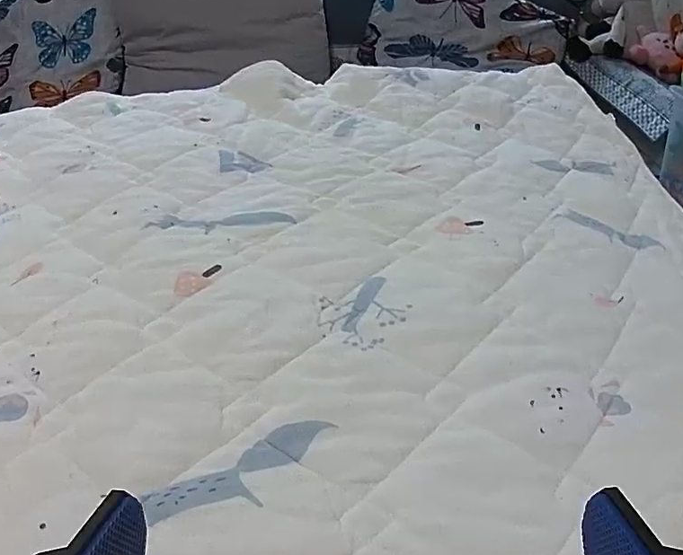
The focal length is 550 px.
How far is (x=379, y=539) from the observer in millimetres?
197

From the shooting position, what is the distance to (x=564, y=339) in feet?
0.96

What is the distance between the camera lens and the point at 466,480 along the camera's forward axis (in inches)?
8.66

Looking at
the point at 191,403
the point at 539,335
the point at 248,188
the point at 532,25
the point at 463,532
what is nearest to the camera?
the point at 463,532

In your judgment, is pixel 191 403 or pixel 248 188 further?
pixel 248 188

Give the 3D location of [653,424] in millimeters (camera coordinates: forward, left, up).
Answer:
(244, -161, -72)

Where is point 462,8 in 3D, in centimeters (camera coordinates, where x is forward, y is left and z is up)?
(146.4, -34.4, 80.0)

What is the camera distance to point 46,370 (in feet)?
0.86

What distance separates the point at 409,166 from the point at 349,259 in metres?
0.14

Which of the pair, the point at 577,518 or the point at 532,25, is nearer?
the point at 577,518

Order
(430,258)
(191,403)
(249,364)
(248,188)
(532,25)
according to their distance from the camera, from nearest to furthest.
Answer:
(191,403)
(249,364)
(430,258)
(248,188)
(532,25)

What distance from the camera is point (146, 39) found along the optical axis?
143.9cm

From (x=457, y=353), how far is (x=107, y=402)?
0.586 ft

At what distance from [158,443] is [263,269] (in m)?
0.13

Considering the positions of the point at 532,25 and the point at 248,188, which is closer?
the point at 248,188

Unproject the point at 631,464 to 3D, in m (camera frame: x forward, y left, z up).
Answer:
(0.225, -0.138, -0.086)

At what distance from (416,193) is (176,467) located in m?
0.27

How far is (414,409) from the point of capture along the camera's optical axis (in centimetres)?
25.1

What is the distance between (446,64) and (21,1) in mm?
1286

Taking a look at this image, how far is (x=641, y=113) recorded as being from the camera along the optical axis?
4.120ft

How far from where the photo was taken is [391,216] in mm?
382

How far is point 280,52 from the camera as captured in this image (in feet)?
4.86

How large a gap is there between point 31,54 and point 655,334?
1690 mm
